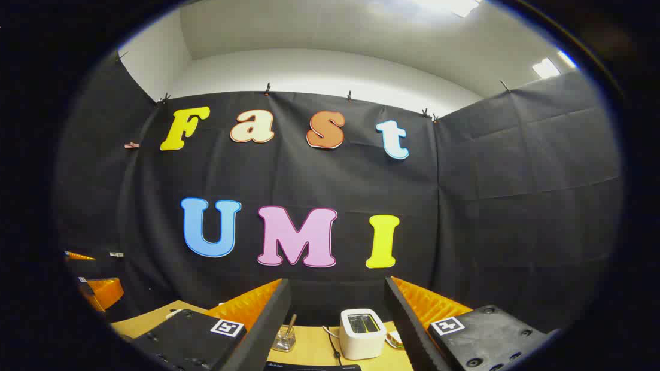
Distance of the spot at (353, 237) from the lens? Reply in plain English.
Somewhere near 35.0 inches.

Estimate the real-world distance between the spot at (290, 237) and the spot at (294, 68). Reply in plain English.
The distance is about 65.6 inches.

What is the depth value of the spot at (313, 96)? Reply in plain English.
47.0 inches or so.

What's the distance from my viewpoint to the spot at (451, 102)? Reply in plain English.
Roughly 77.3 inches.

